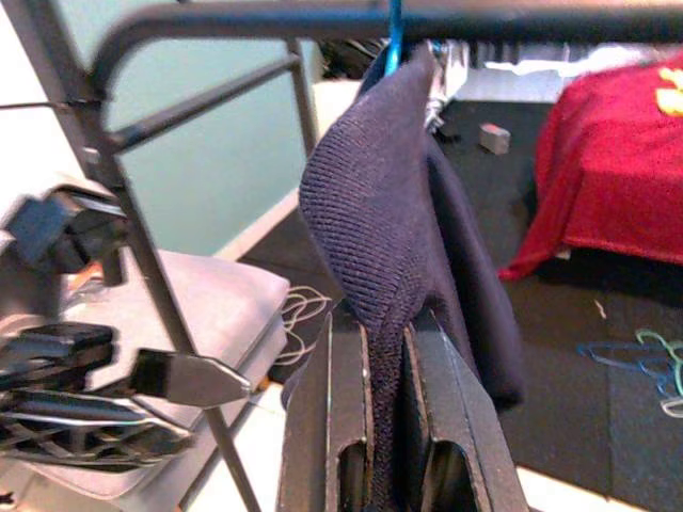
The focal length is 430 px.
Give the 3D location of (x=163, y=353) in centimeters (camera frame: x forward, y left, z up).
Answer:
(22.2, 9.2, -5.6)

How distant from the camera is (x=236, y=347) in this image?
0.835 m

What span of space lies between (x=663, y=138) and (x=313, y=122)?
3.080 feet

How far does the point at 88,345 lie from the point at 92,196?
0.260 feet

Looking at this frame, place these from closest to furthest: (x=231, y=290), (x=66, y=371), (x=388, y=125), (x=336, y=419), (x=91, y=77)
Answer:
(x=336, y=419)
(x=388, y=125)
(x=66, y=371)
(x=91, y=77)
(x=231, y=290)

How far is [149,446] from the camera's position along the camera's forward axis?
6.05 inches

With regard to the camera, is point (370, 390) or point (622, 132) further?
point (622, 132)

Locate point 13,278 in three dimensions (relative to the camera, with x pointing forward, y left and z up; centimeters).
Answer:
(20.7, 15.7, -1.6)

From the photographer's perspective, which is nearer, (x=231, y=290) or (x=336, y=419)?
(x=336, y=419)

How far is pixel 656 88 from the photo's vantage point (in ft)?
3.962

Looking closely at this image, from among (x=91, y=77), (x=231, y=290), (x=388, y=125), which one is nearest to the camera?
(x=388, y=125)

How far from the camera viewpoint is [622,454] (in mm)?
856

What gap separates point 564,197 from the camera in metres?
1.169

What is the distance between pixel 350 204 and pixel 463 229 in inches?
2.75

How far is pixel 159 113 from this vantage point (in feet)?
1.181

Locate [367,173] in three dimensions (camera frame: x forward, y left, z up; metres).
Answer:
(0.087, -0.005, 0.015)

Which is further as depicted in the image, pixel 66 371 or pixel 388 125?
pixel 66 371

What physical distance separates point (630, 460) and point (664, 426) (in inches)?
4.79

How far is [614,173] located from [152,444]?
1.200 metres

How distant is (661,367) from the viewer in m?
0.998

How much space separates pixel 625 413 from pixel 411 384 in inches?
43.00

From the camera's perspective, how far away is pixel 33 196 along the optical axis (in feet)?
0.684

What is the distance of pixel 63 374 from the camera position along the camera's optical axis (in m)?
0.190
